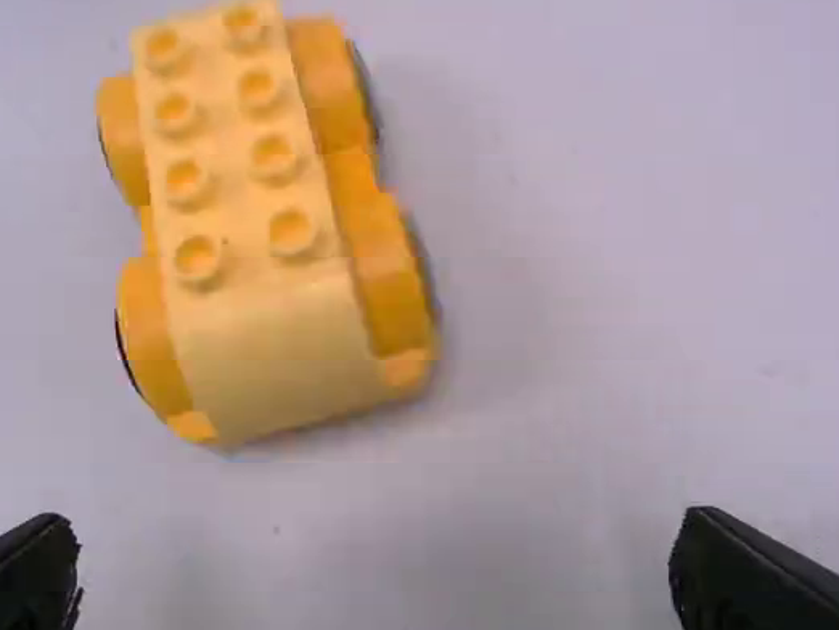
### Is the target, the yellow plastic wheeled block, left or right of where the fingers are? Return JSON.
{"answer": "left"}

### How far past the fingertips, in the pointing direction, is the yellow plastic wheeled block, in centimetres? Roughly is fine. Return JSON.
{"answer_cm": 3}

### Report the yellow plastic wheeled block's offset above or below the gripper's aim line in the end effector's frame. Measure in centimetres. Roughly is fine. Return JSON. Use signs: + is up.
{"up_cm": 4}

